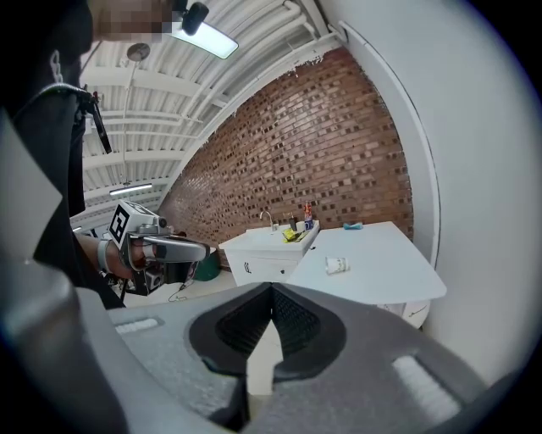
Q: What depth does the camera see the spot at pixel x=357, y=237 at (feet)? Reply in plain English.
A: Approximately 2.5 ft.
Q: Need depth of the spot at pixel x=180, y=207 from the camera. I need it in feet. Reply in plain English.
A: 10.4 ft or so.
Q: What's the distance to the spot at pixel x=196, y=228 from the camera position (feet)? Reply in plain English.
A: Close to 9.3 ft.
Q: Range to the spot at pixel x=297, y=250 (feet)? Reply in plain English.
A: Approximately 2.8 ft.
